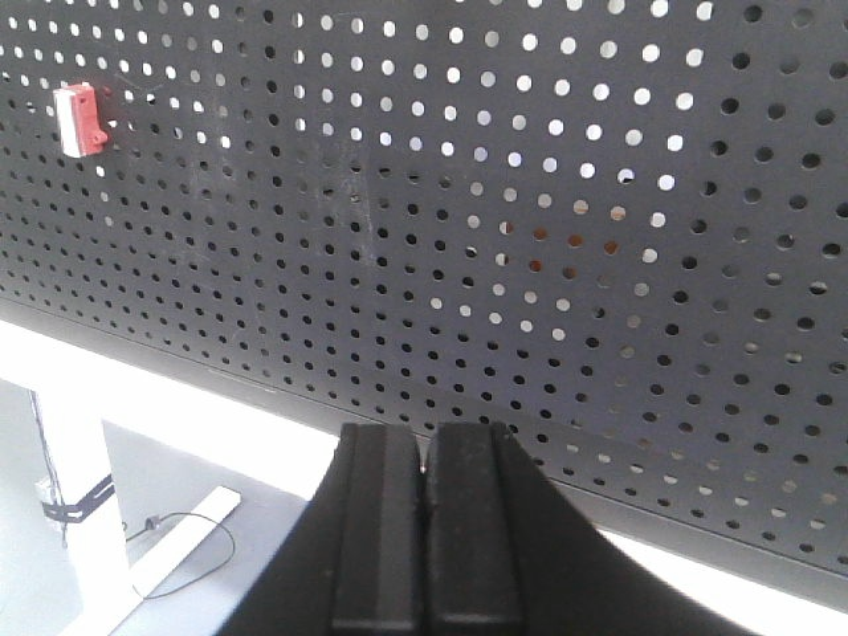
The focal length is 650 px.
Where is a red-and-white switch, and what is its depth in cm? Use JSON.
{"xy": [80, 118], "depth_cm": 36.3}
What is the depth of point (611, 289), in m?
0.29
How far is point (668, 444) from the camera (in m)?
0.31
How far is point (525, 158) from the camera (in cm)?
28.7
